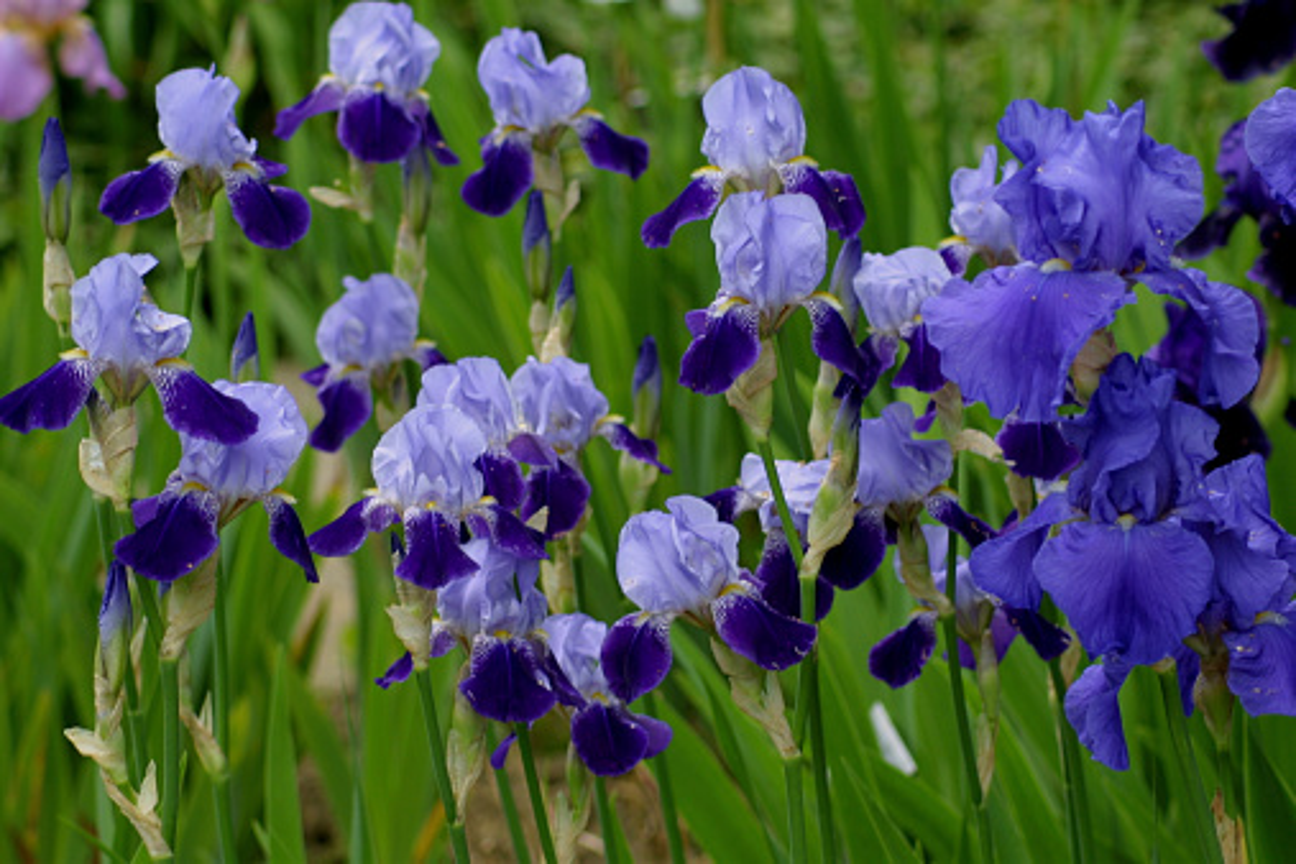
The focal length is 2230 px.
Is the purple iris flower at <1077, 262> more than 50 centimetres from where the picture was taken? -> Yes
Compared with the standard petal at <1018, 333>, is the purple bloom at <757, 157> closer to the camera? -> No
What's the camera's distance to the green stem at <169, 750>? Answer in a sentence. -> It's 102.4 centimetres away.
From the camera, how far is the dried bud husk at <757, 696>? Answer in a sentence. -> It's about 98.1 centimetres away.
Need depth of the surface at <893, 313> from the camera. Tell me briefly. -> 107.4 centimetres.
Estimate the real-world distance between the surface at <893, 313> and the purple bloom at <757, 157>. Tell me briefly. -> Around 10.8 centimetres, point to point.
